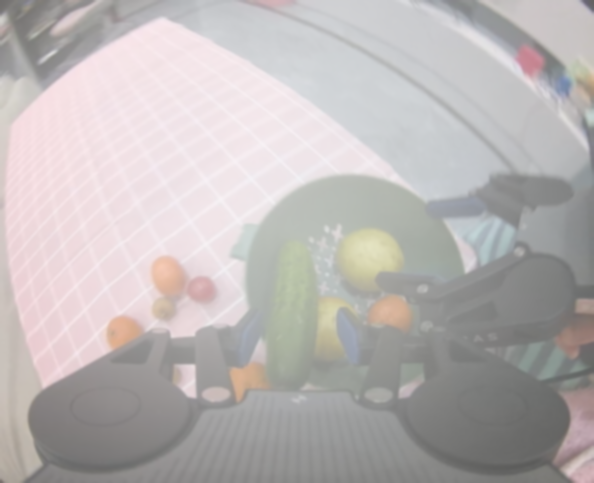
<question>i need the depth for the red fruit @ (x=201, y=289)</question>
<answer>0.275 m</answer>
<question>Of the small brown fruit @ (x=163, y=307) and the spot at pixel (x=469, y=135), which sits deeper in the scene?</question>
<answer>The spot at pixel (x=469, y=135)</answer>
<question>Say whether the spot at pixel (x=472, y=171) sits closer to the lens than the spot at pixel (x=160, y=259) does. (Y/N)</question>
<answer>N</answer>
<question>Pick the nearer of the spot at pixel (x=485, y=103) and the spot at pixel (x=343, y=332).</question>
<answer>The spot at pixel (x=343, y=332)</answer>
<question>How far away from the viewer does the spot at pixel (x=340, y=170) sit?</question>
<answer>0.362 m</answer>
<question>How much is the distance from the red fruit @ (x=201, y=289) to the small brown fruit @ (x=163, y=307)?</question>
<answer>0.048 m</answer>
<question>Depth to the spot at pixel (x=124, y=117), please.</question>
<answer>0.397 m</answer>
